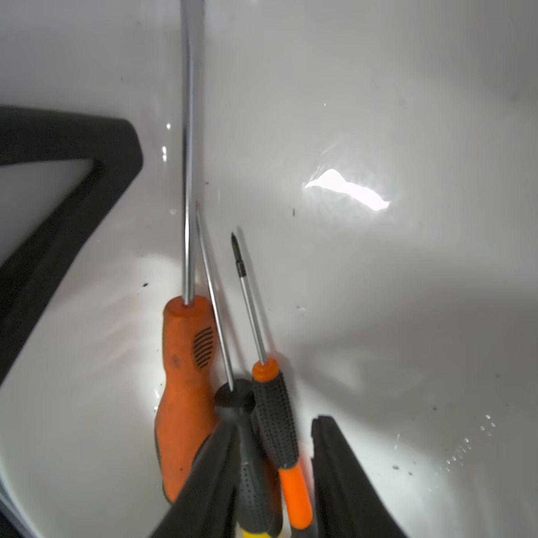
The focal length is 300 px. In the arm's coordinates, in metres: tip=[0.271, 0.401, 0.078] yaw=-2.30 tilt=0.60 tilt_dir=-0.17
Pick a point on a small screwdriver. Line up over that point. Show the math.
Small screwdriver: at (283, 441)
Spot straight below the gripper: (301, 398)
Gap right in the picture ≈ -0.007 m
Gap up in the picture ≈ -0.016 m
Picture right, in the arm's axes = (cos(yaw), sin(yaw)) = (cos(-2.30), sin(-2.30)) = (-0.666, -0.746)
Picture up, in the arm's axes = (-sin(yaw), cos(yaw)) = (0.746, -0.666)
Move = gap right × picture right + gap up × picture up = -0.007 × (-0.666, -0.746) + (-0.016) × (0.746, -0.666) = (-0.007, 0.016) m
New position = tip + move = (0.271, 0.401) + (-0.007, 0.016) = (0.264, 0.417) m
Length of the move = √((-0.007)² + 0.016²) = 0.017 m
Lined up already (within 0.02 m)? 0.017 < 0.02, so yes
